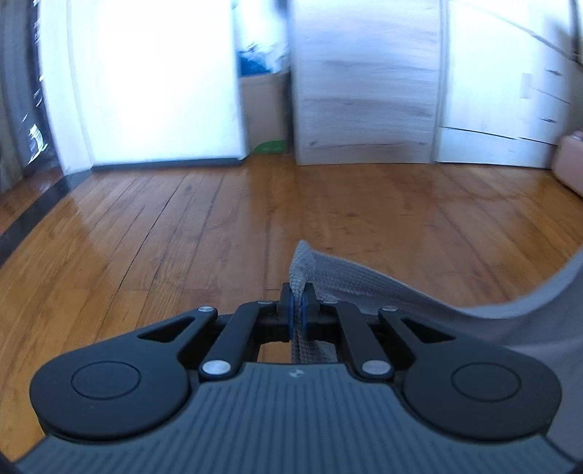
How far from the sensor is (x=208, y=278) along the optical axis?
420 mm

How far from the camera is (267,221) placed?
0.538 meters

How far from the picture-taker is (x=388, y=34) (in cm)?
55.0

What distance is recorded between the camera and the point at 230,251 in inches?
18.45

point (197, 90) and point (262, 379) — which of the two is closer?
point (262, 379)

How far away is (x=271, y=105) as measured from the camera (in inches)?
28.86

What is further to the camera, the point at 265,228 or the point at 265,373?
the point at 265,228

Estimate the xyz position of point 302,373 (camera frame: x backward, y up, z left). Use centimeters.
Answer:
(-6.3, -3.4, -0.3)

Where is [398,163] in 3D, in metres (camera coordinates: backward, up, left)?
(-0.766, 0.228, -0.331)

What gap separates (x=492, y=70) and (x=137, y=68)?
117.2 centimetres

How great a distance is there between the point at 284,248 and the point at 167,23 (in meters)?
0.793

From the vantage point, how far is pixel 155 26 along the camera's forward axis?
588 mm

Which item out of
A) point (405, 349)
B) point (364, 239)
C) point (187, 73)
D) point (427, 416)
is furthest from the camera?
point (187, 73)

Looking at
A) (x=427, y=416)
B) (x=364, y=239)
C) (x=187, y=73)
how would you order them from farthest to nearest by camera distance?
(x=187, y=73) > (x=364, y=239) > (x=427, y=416)

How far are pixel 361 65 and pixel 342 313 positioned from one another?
28.81 inches

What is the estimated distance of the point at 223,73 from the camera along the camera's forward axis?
26.57 inches

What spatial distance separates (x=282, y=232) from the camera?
0.506 metres

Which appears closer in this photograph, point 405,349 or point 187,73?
point 405,349

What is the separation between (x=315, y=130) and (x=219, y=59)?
0.360 meters

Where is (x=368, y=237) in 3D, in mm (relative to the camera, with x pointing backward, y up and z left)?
(-479, 0, -141)

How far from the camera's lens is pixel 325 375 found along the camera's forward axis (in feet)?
0.202

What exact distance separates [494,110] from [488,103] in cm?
4.1
